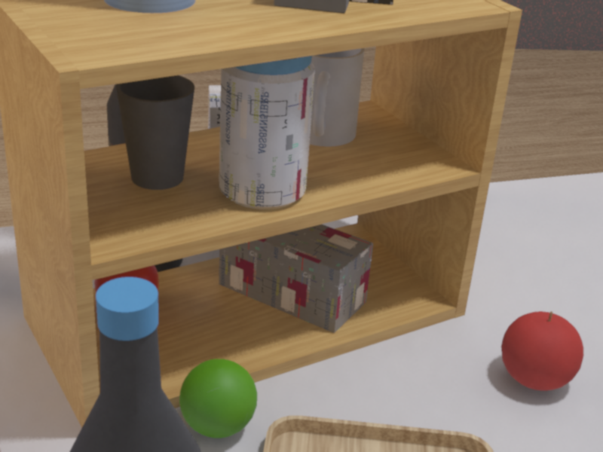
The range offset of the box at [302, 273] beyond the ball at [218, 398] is 14.3 cm.
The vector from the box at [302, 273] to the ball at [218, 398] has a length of 18.5 cm.
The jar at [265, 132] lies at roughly 75.3 cm from the camera.
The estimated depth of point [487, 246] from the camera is 109.9 cm.
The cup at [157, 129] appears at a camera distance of 77.7 cm.
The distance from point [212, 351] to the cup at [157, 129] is 22.7 cm.
